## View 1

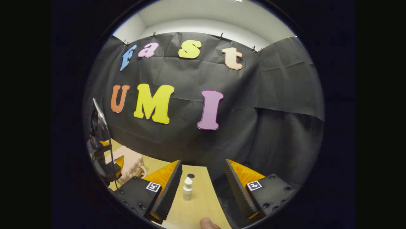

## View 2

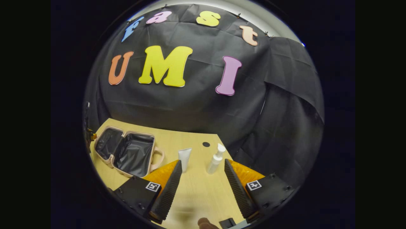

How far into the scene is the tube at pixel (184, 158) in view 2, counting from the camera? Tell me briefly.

Roughly 39.1 cm.

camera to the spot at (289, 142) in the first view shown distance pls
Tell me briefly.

Around 52.8 cm.

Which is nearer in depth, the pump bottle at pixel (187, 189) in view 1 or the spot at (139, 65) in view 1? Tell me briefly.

It's the pump bottle at pixel (187, 189) in view 1.

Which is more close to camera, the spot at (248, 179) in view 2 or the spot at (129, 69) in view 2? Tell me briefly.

That would be the spot at (248, 179) in view 2.

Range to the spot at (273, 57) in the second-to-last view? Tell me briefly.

The depth is 60.7 cm.

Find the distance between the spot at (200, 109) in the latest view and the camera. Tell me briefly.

73.6 cm from the camera.

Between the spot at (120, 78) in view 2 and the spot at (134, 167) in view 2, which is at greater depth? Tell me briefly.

I'd go with the spot at (120, 78) in view 2.

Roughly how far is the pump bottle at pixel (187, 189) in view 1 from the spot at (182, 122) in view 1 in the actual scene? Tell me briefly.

Roughly 49.1 cm in a straight line.

